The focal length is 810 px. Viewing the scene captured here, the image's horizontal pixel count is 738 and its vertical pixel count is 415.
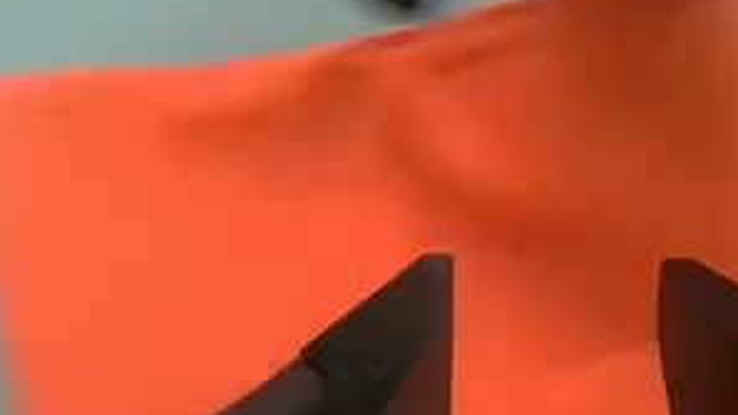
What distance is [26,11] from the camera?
0.266m

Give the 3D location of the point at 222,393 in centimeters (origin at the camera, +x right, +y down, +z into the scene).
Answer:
(-3.7, 4.8, 21.6)

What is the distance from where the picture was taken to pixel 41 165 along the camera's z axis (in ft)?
0.775

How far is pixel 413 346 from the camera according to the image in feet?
0.255

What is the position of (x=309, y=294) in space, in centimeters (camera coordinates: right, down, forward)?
(-1.6, 2.4, 23.2)

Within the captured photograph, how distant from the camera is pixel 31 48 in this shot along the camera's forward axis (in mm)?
259

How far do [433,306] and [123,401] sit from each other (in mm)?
146

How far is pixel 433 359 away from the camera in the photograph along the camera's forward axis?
0.086 m

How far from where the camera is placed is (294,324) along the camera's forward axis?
0.746 feet

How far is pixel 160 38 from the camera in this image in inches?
10.55

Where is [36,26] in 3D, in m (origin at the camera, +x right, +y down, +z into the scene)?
(-0.104, -0.058, 0.264)

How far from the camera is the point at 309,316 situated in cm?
22.9

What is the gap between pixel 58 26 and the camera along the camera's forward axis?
26.5cm
